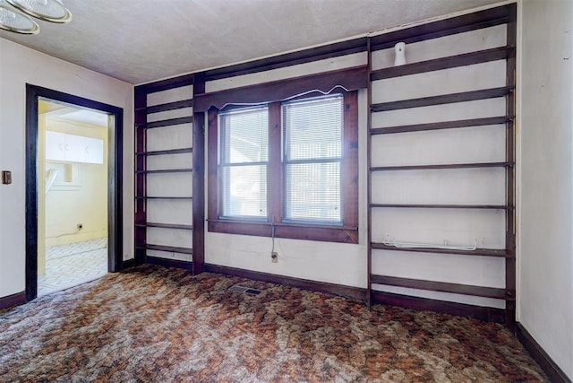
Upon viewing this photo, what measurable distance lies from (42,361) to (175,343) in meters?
0.80

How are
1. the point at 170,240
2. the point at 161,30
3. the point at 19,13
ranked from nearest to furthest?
the point at 19,13, the point at 161,30, the point at 170,240

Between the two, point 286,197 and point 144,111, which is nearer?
point 286,197

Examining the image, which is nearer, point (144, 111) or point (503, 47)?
point (503, 47)

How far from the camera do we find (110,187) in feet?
12.8

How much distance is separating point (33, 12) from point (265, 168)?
89.8 inches

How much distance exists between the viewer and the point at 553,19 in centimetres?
174

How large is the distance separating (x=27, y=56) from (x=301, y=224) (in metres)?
3.32

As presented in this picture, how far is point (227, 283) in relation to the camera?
3.31 metres

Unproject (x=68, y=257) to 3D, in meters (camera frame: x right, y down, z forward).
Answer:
(-3.50, 1.06, 4.64)

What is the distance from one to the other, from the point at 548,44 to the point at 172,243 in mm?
4202

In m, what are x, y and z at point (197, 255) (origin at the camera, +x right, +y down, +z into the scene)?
(-1.12, 0.80, 3.63)

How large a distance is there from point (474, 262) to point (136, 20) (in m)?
3.58

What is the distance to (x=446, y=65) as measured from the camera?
2502 millimetres

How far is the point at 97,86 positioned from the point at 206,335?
3.35 metres

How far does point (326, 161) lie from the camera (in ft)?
10.0

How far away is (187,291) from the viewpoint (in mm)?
3055

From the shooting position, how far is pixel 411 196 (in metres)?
2.67

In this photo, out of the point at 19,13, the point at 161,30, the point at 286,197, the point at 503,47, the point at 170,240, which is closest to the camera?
the point at 19,13

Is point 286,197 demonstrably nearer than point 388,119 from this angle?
No

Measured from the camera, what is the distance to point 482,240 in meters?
2.44

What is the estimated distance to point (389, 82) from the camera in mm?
2744

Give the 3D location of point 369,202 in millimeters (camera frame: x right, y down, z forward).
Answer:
(743, 96, 2596)
